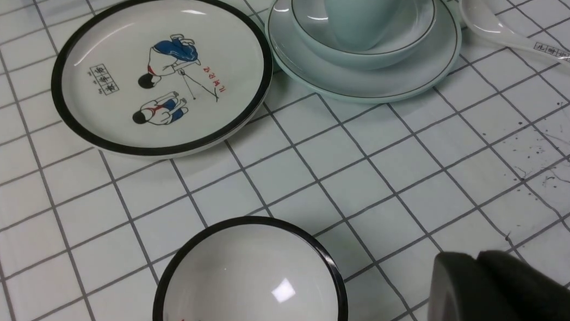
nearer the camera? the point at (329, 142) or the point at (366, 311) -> the point at (366, 311)
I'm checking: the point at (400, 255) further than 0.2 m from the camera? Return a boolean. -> true
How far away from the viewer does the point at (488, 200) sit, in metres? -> 0.391 m
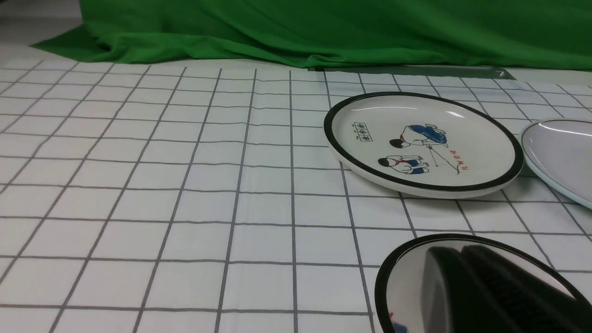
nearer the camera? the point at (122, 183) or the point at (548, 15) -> the point at (122, 183)
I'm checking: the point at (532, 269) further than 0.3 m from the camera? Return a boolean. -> false
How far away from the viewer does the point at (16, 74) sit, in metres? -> 0.526 m
